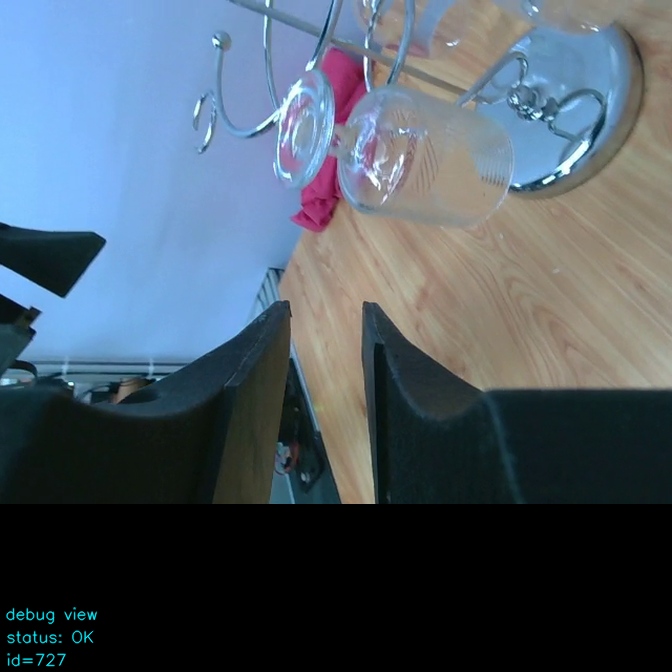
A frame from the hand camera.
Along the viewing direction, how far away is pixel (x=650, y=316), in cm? Around 28.3 cm.
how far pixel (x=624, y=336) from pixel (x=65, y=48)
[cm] My estimate is 67.5 cm.
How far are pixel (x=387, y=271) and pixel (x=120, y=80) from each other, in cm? That's roughly 44.1 cm.
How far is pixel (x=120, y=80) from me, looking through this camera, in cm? Pixel (x=120, y=80) sits about 61.0 cm away.
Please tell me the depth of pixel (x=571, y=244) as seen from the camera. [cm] I'd estimate 33.8 cm.
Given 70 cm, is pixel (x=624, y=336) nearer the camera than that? yes
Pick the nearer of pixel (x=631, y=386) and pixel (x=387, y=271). That would be pixel (x=631, y=386).
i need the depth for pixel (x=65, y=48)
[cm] I'd say 56.8 cm.
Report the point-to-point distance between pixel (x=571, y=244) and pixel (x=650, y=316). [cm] I'd say 7.6 cm.
